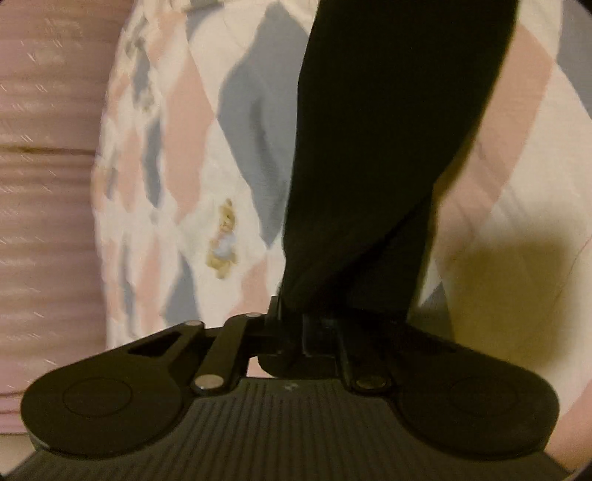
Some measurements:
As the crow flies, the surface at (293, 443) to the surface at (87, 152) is 1445 mm.
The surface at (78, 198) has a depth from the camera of 1014 mm.
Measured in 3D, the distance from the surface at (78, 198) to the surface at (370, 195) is 1361 mm.
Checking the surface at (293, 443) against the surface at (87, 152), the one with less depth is the surface at (293, 443).
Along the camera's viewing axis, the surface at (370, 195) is 123 mm out.
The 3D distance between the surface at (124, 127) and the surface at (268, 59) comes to 505 mm.
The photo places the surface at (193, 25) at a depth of 291 mm.
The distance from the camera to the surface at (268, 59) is 190 mm.
